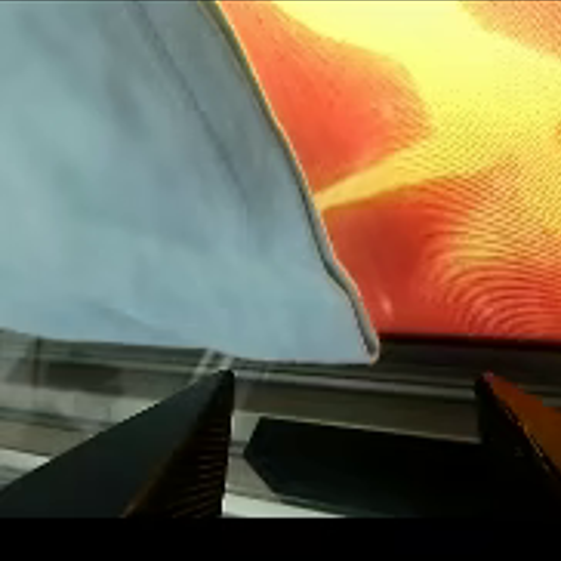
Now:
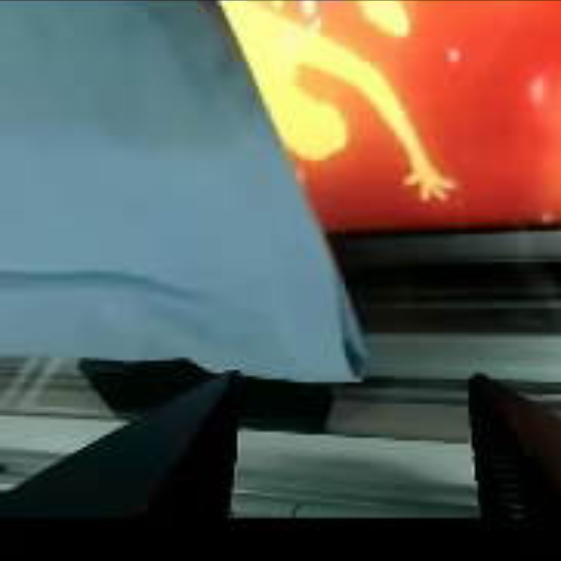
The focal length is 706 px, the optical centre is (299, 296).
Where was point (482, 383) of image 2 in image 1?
on the gripper
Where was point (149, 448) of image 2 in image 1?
on the gripper
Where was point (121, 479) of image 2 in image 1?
on the gripper
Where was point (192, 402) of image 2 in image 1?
on the gripper
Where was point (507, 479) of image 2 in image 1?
on the gripper
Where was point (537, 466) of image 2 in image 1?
on the gripper
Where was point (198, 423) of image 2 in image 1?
on the gripper
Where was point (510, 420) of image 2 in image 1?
on the gripper
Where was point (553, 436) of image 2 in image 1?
on the gripper
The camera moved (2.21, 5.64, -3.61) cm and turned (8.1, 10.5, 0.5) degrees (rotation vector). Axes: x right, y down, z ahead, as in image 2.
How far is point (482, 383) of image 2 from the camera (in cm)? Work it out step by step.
In image 1: it moves with the camera, so can't triangulate
Depth by eye ≈ 15.7 cm
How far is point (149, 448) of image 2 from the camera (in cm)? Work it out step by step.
In image 1: it moves with the camera, so can't triangulate
Depth by eye ≈ 11.8 cm
